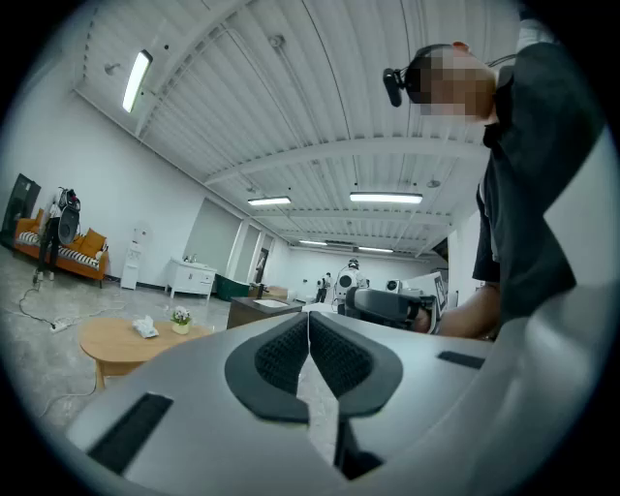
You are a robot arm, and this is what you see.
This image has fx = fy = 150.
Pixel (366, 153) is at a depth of 1.63 m.
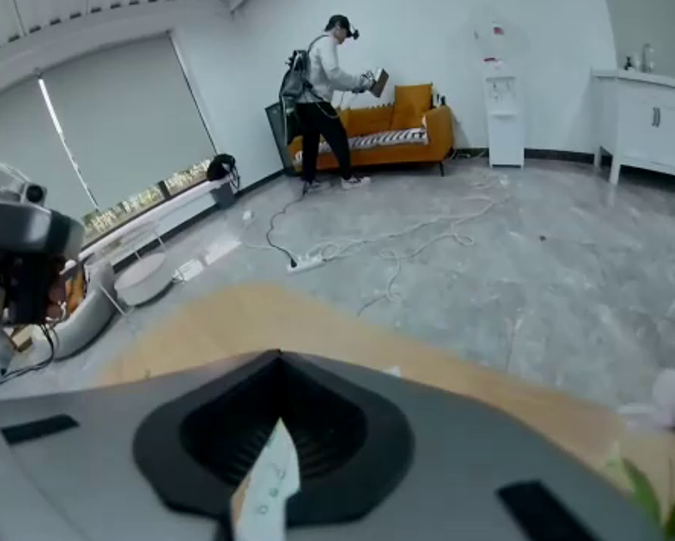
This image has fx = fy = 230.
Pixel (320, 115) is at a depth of 1.73 m.
